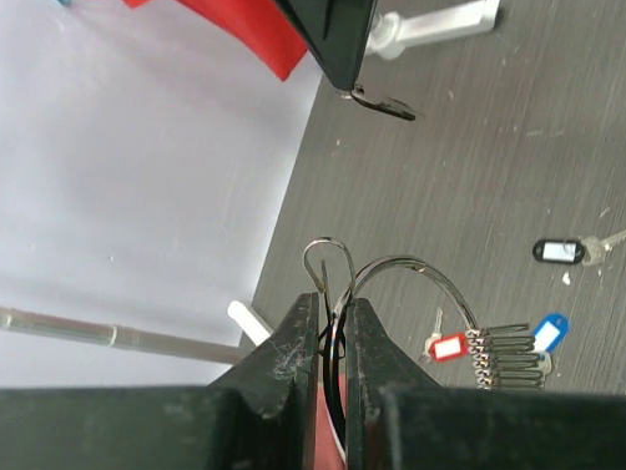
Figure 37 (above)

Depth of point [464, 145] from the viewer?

around 21 inches

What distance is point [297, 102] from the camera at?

around 33 inches

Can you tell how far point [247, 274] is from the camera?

around 33 inches

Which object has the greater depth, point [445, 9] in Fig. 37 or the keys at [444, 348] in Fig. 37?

point [445, 9] in Fig. 37

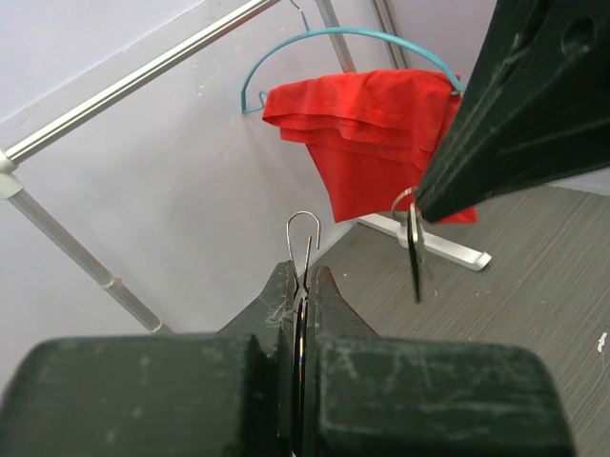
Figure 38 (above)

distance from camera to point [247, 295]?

around 34 inches

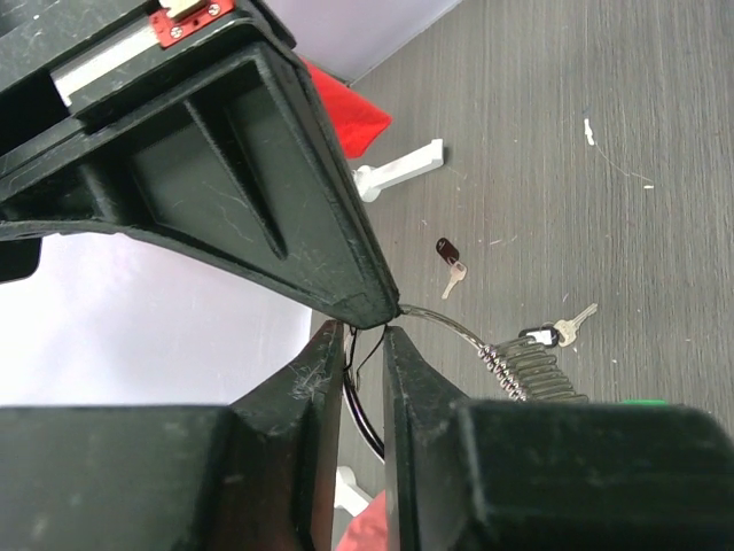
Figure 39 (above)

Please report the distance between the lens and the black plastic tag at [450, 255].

around 23 inches

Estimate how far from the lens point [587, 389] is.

around 16 inches

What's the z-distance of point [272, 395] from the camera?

around 3 inches

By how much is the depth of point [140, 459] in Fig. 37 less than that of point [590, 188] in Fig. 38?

26 inches

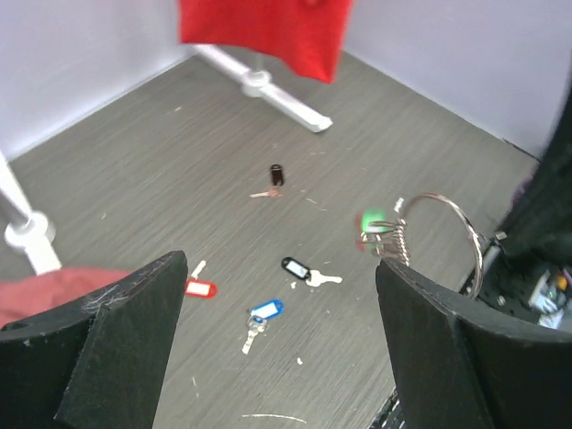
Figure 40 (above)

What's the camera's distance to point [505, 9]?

around 25 inches

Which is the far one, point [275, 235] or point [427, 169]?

point [427, 169]

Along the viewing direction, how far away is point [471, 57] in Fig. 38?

around 30 inches

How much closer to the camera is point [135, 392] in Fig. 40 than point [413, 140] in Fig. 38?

19 inches

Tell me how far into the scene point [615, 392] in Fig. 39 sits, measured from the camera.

around 16 inches

